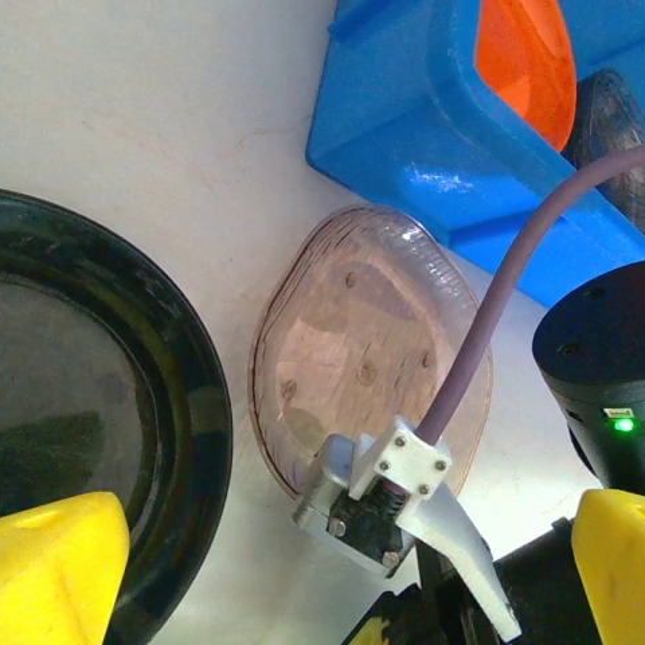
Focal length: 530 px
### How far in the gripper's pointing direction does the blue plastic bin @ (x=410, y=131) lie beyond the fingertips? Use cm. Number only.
14.0

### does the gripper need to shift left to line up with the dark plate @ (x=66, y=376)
yes

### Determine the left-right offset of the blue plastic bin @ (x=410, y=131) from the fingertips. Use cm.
right 2.3

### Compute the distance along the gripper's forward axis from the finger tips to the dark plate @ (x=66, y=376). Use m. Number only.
0.071

